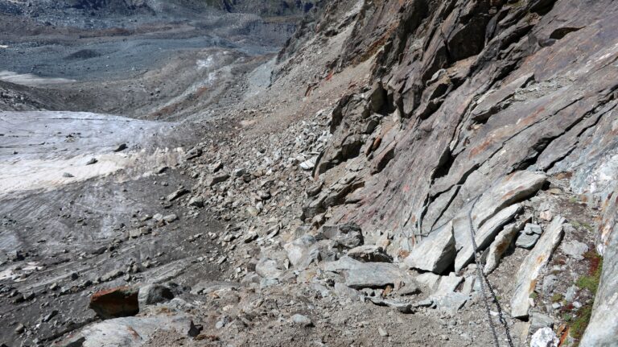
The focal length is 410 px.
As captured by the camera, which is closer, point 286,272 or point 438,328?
point 438,328

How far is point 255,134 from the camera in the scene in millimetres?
20281

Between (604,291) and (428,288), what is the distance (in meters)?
2.88

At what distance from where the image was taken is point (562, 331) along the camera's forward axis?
4.35 m

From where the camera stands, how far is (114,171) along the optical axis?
1984cm

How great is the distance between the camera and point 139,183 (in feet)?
62.3

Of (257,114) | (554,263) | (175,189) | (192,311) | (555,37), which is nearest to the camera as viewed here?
(554,263)

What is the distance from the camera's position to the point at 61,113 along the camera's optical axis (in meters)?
26.1

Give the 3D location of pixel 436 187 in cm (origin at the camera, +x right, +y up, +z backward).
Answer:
(261, -28, -836)

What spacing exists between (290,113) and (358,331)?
52.6ft

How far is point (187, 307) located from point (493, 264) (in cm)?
563

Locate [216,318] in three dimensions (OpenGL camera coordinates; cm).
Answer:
(-161, -251, -707)

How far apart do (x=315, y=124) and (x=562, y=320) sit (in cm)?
1424

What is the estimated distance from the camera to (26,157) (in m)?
21.1

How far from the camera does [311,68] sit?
97.9 feet

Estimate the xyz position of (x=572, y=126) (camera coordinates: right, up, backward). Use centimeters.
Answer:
(424, 75, -657)

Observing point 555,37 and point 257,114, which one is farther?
point 257,114

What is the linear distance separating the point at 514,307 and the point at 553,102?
4112mm

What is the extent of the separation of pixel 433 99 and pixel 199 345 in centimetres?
832

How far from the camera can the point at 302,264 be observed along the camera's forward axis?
30.2 feet

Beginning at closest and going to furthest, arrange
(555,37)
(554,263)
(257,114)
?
(554,263) → (555,37) → (257,114)

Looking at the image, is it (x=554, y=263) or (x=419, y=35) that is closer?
(x=554, y=263)

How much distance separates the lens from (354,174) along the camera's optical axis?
1270 cm
